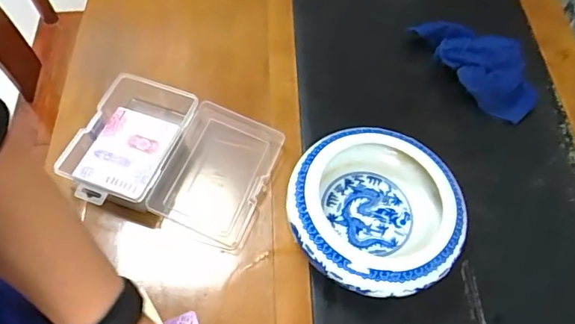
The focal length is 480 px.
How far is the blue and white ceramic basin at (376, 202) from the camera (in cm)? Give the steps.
Edge pixels: (287, 213), (467, 213)
True span ≈ 20.6 cm
Span in the image = 467 - 287 = 180 px
Distance from the camera = focal length × true span / span in the image = 480 × 20.6 / 180 = 54.9 cm
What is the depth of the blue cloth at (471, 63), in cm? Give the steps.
Edge pixels: (426, 22), (518, 122)
True span ≈ 19.1 cm
Span in the image = √((518 - 426)² + (122 - 22)²) = 136 px
Distance from the camera = focal length × true span / span in the image = 480 × 19.1 / 136 = 67.4 cm
